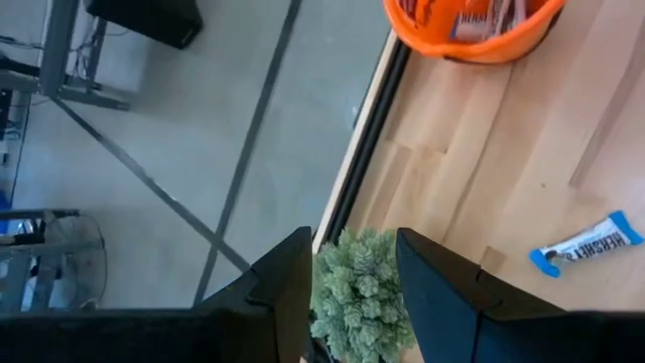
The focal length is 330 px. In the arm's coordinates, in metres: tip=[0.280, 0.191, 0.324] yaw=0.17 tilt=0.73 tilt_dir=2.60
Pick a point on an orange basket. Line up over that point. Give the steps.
Orange basket: at (421, 18)
Spot straight below the gripper: (493, 224)
Offset right in the picture ≈ -0.053 m
Offset up in the picture ≈ 0.234 m
Picture right, in the arm's axes = (cos(yaw), sin(yaw)) = (cos(0.17), sin(0.17)) = (0.986, 0.169)
Picture up, in the arm's axes = (-sin(yaw), cos(yaw)) = (-0.169, 0.986)
Move = offset right · picture right + offset up · picture up = -0.053 · (0.986, 0.169) + 0.234 · (-0.169, 0.986) = (-0.092, 0.222) m
Target = tip + move = (0.280, 0.191) + (-0.092, 0.222) = (0.188, 0.413) m
Length of the move = √((-0.092)² + 0.222²) = 0.240 m
Lined up already (within 0.02 m)? 0.240 ≥ 0.02, so no
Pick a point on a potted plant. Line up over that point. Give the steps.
Potted plant: at (361, 324)
Spot straight below the gripper: (493, 224)
Offset right in the picture ≈ -0.109 m
Offset up in the picture ≈ -0.098 m
Picture right, in the arm's axes = (cos(yaw), sin(yaw)) = (cos(0.17), sin(0.17)) = (0.986, 0.169)
Picture up, in the arm's axes = (-sin(yaw), cos(yaw)) = (-0.169, 0.986)
Move = offset right · picture right + offset up · picture up = -0.109 · (0.986, 0.169) + (-0.098) · (-0.169, 0.986) = (-0.091, -0.115) m
Target = tip + move = (0.280, 0.191) + (-0.091, -0.115) = (0.189, 0.076) m
Length of the move = √((-0.091)² + (-0.115)²) = 0.147 m
Lined up already (within 0.02 m)? 0.147 ≥ 0.02, so no
